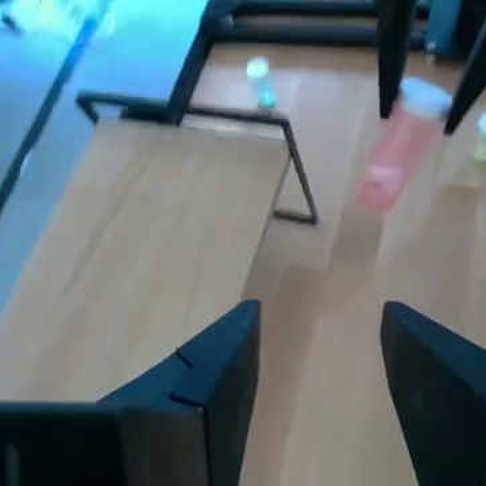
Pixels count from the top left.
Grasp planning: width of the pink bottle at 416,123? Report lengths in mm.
~22 millimetres

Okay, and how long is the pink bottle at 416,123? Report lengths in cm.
~6.7 centimetres

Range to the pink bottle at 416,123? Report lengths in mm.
~206 millimetres

